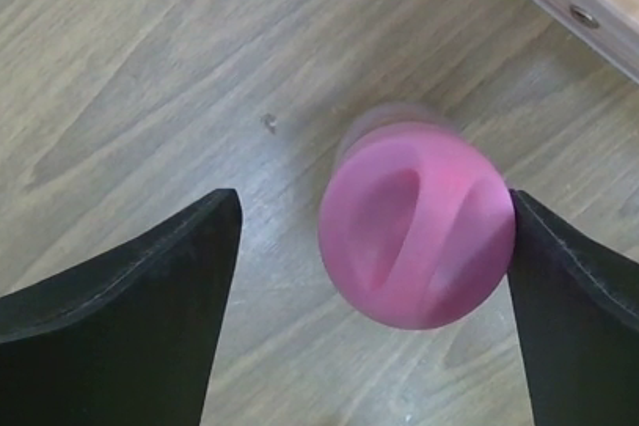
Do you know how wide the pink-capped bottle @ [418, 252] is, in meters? Maybe 0.043m.
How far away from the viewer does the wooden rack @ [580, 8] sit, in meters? The wooden rack @ [580, 8] sits about 0.215m away.
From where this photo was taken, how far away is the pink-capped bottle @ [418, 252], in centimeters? Estimated at 12.6cm.
